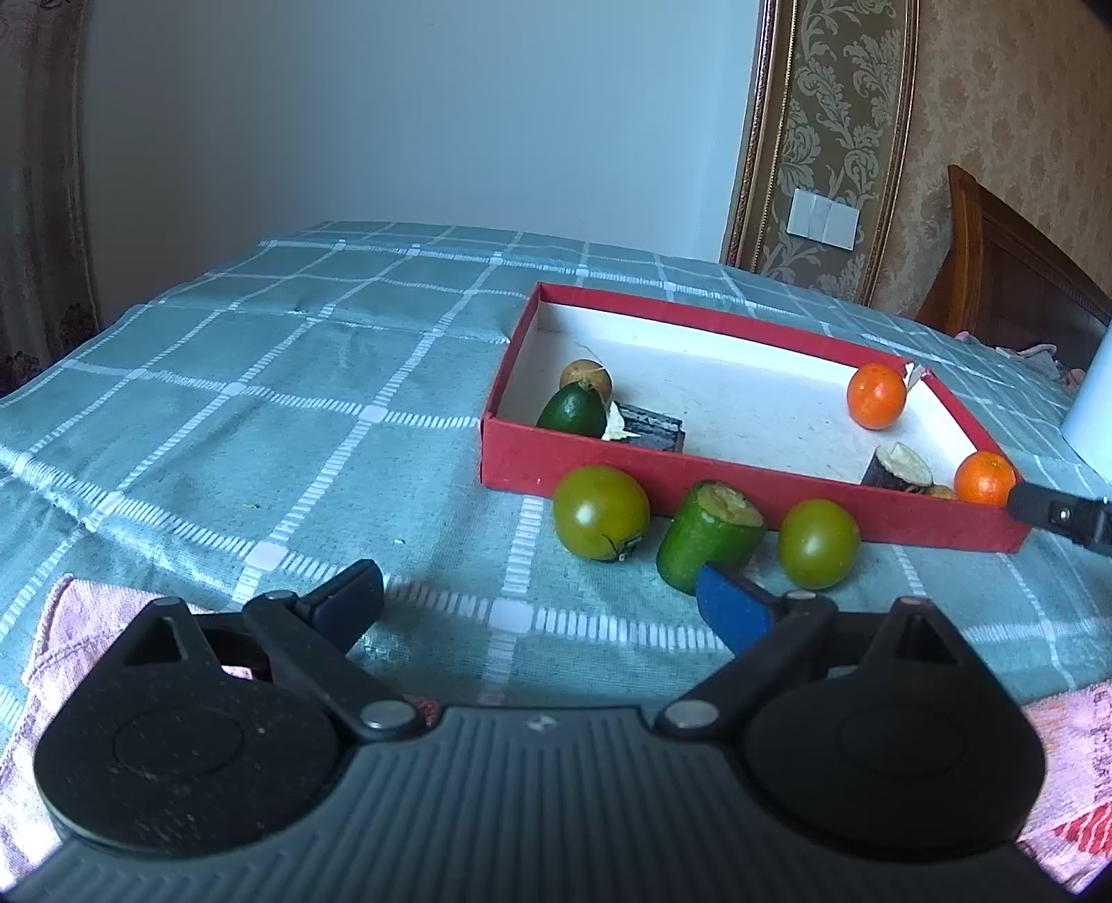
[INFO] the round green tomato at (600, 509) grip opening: 3 cm.
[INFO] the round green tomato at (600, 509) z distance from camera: 17 cm.
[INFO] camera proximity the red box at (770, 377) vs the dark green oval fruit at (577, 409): The dark green oval fruit.
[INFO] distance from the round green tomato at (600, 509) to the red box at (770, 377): 22 cm.
